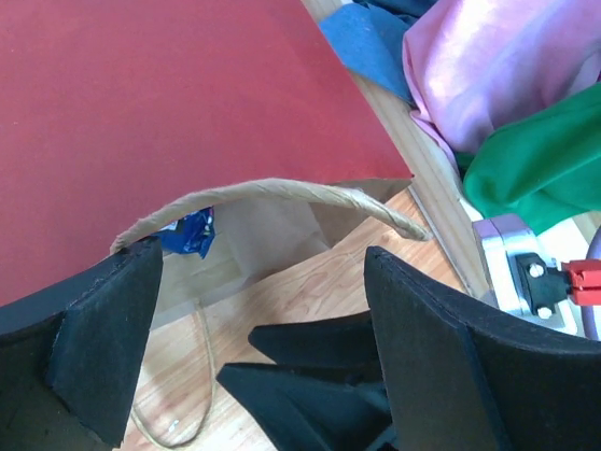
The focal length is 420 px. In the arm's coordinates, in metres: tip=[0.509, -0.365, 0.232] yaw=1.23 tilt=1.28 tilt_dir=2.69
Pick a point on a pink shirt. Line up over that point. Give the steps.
Pink shirt: at (508, 43)
Where the gripper would land: (168, 312)
Error right in the image ≈ 0.227 m
Error up in the image ≈ 0.211 m
Image right, in the arm's axes = (cos(yaw), sin(yaw)) = (cos(1.23), sin(1.23)) = (0.334, 0.942)
Image up, in the arm's axes = (-sin(yaw), cos(yaw)) = (-0.942, 0.334)
Move = error right × image right + error up × image up = 0.227 × (0.334, 0.942) + 0.211 × (-0.942, 0.334) = (-0.123, 0.284) m
Goal = tip + move = (0.509, -0.365) + (-0.123, 0.284) = (0.386, -0.081) m
Distance to move = √((-0.123)² + 0.284²) = 0.309 m
Lined up to begin with (within 0.02 m)? 0.309 ≥ 0.02, so no
